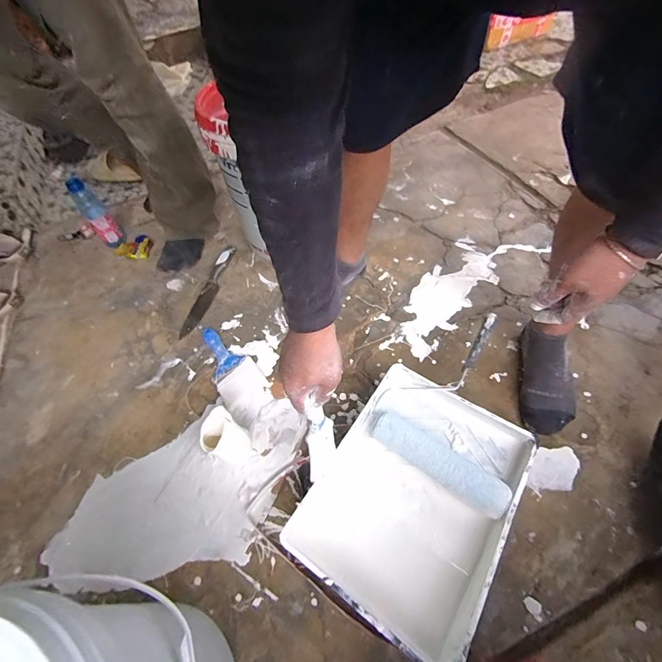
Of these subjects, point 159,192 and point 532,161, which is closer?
point 159,192

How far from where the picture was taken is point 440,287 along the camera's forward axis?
911 mm

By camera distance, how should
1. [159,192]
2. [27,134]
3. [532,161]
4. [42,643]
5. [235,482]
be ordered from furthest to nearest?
1. [27,134]
2. [532,161]
3. [159,192]
4. [235,482]
5. [42,643]

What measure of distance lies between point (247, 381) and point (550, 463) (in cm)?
61.4

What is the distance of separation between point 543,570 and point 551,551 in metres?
0.032

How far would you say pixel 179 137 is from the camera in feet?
2.746

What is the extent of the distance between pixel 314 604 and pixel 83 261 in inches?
42.57

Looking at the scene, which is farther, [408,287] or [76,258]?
[76,258]

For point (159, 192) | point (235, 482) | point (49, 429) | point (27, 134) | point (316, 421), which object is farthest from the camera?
point (27, 134)

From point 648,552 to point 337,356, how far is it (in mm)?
598

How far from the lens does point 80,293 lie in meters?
0.969

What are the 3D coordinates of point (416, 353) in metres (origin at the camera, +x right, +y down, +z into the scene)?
(0.196, 0.051, 0.801)

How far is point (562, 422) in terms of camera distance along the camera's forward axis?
2.188 feet

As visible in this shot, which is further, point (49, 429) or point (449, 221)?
point (449, 221)

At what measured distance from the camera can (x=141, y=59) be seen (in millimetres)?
714

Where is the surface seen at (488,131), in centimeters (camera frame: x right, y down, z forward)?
(56.7, -72.0, 126.5)

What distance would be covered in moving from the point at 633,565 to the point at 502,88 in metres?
1.679

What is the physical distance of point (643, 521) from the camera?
0.564 meters

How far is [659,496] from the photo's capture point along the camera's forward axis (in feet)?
1.846

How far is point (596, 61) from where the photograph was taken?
39.5 centimetres

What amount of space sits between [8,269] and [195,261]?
579mm

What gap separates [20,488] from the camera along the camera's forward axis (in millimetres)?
675

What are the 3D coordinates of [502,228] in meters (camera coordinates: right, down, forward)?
(0.494, -0.295, 1.013)
